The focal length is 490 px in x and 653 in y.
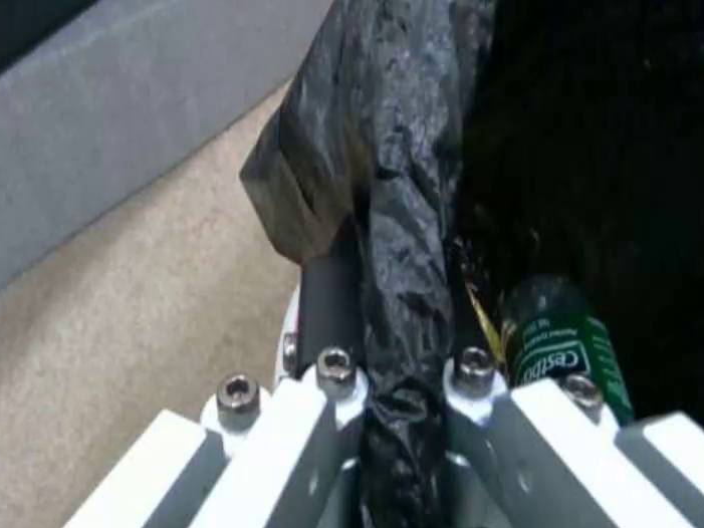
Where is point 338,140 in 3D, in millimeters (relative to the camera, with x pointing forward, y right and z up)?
(129, -3, 25)

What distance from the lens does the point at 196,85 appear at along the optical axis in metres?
0.57

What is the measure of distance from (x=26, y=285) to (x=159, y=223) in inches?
5.82

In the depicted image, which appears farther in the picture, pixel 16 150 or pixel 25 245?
pixel 25 245

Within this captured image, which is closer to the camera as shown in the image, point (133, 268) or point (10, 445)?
point (10, 445)

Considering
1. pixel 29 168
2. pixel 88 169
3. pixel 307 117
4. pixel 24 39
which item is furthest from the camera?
pixel 88 169

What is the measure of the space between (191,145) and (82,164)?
0.461 ft

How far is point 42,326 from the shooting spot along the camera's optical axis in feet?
1.61

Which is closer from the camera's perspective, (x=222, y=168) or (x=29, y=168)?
(x=29, y=168)

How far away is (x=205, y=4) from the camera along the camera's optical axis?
531mm

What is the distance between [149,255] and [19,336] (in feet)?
0.47

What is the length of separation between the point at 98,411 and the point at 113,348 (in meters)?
0.05

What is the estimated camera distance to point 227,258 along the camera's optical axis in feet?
1.82

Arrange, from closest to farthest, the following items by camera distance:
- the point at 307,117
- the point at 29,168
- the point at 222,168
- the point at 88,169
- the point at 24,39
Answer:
1. the point at 307,117
2. the point at 24,39
3. the point at 29,168
4. the point at 88,169
5. the point at 222,168

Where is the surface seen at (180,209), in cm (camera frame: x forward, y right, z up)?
(58.2, -20.9, 5.0)

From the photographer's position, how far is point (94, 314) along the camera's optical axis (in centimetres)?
50.4

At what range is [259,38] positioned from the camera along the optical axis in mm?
619

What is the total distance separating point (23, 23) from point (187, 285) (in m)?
0.24

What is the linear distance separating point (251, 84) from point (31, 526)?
17.68 inches

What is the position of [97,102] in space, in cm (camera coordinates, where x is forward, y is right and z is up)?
(48.6, -26.2, 12.5)

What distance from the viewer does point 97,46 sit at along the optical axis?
458 millimetres

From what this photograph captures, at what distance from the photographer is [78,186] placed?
1.696 ft

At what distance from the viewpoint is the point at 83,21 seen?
0.45 metres
